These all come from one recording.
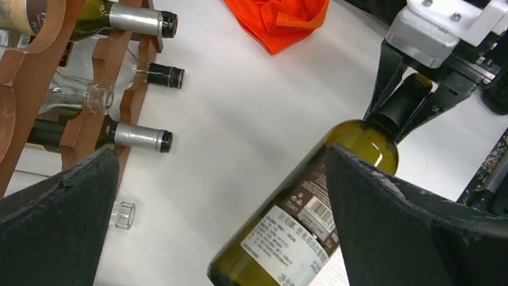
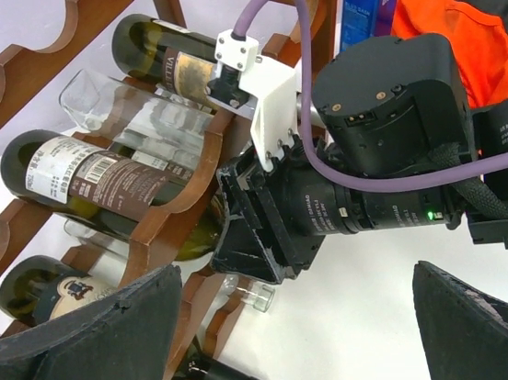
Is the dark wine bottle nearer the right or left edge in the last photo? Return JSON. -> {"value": "left"}
